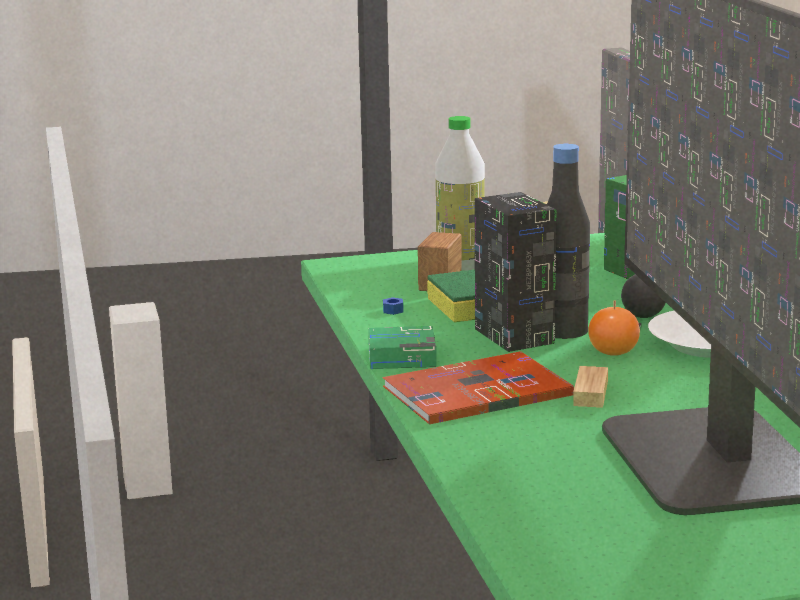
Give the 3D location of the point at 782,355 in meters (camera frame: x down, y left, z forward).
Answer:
(0.048, -0.329, 1.329)

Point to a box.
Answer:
[402,347]

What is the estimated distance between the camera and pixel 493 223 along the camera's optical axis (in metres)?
1.817

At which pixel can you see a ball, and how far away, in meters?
(640, 298), 1.906 meters

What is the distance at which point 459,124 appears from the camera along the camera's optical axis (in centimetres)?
209.0

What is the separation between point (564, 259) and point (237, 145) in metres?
3.544

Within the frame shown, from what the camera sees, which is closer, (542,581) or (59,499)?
(542,581)

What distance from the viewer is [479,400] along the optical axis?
5.464 feet

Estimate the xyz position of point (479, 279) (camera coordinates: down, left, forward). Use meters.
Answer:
(-0.025, -0.096, 1.876)

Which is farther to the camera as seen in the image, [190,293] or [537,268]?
[190,293]

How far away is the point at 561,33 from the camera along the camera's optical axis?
530.3cm

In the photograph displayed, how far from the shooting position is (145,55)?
5.131 metres

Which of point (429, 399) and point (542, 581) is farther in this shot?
point (429, 399)

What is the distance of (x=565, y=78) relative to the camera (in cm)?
535.5

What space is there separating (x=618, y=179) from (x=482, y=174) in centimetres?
18.4

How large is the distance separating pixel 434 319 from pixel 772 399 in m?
0.657

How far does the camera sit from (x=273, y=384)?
4.272 m

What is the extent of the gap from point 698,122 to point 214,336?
3288 millimetres

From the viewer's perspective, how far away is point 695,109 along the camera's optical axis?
4.887ft
